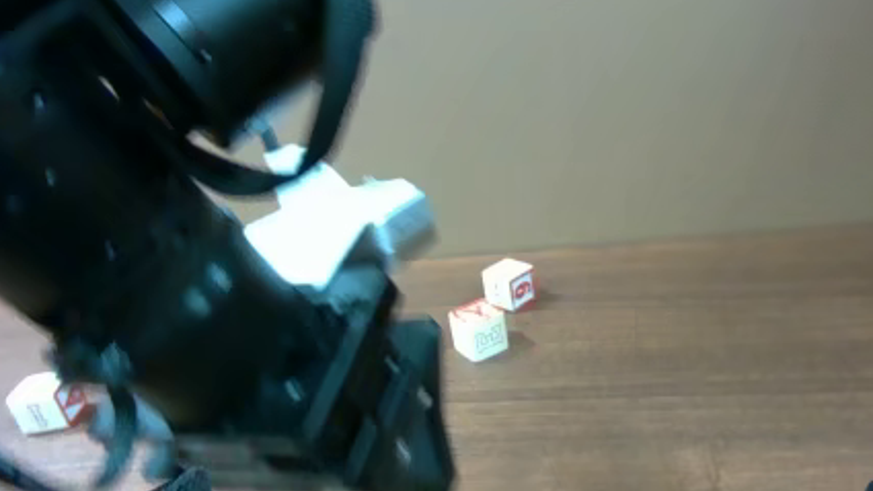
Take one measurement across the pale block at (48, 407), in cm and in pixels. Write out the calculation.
True span ≈ 3.9 cm
Edges: (40, 375), (54, 431)
Span in pixels = √((54 - 40)² + (431 - 375)²) = 58 px
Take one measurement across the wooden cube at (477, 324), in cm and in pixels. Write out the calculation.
True span ≈ 3.9 cm
Edges: (471, 302), (486, 355)
Span in pixels = √((486 - 471)² + (355 - 302)²) = 55 px
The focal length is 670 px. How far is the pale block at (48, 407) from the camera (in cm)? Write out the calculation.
Depth = focal length · true span / span in pixels = 670 · 3.9 / 58 = 45.1 cm
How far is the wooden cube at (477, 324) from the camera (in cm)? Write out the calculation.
Depth = focal length · true span / span in pixels = 670 · 3.9 / 55 = 47.5 cm
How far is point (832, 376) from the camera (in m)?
0.408
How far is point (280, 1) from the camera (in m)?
0.168
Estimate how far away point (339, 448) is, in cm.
18.9
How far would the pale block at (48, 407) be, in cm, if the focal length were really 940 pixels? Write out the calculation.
Depth = focal length · true span / span in pixels = 940 · 3.9 / 58 = 63.2 cm
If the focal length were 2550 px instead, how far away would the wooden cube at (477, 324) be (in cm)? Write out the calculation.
Depth = focal length · true span / span in pixels = 2550 · 3.9 / 55 = 180.8 cm
